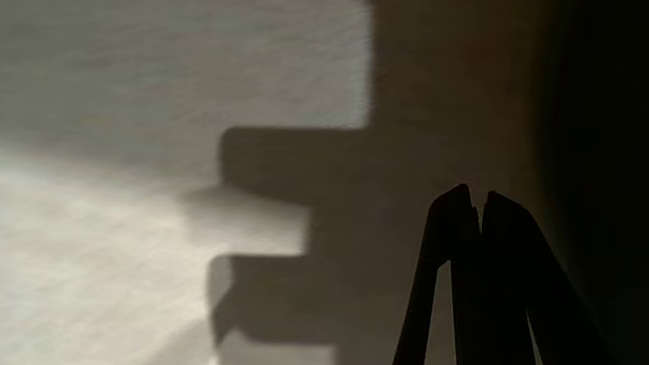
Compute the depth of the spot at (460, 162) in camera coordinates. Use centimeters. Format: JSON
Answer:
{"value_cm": 14.5}
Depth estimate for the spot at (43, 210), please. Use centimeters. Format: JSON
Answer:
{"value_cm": 16.7}
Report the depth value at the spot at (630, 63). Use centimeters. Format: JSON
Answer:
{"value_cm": 12.8}
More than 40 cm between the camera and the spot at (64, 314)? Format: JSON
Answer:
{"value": false}
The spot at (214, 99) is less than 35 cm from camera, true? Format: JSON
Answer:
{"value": true}
